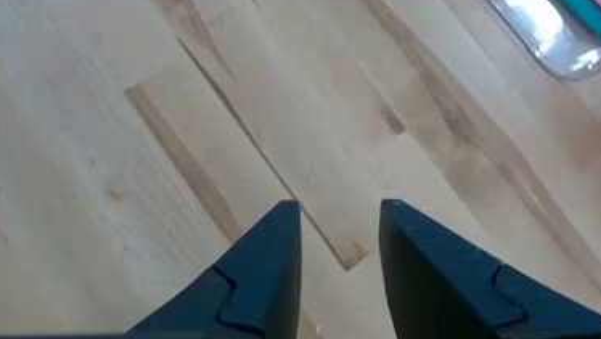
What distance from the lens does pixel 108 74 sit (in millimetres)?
290

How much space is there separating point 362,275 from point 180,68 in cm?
15.7

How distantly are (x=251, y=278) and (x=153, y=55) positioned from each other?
253mm

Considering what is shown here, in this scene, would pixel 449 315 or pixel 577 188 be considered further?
pixel 577 188

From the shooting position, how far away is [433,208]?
32.0 centimetres

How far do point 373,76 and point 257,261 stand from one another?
270 millimetres

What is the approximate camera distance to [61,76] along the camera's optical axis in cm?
28.3

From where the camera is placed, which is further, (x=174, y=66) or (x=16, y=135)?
(x=174, y=66)

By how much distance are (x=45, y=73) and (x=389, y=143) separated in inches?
7.91

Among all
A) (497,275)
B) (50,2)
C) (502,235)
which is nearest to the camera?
(497,275)

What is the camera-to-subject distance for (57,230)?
0.866 ft

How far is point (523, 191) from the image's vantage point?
33.9 cm

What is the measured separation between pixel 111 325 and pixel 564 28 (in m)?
0.363

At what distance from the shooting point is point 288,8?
1.082ft

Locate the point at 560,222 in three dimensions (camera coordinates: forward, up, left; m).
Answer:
(0.341, -0.034, -0.169)

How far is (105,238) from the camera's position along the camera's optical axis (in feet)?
0.881

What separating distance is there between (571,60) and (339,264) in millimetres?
235

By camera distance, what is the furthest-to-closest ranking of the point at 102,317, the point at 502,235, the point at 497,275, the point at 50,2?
the point at 502,235 > the point at 50,2 > the point at 102,317 > the point at 497,275

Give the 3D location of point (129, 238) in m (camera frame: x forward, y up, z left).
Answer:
(0.271, -0.035, 0.088)

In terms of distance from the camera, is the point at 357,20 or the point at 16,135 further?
the point at 357,20

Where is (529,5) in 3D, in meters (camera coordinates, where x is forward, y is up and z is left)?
(0.380, 0.122, -0.170)

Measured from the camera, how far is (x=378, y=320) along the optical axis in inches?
11.57

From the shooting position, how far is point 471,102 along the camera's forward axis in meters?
0.347
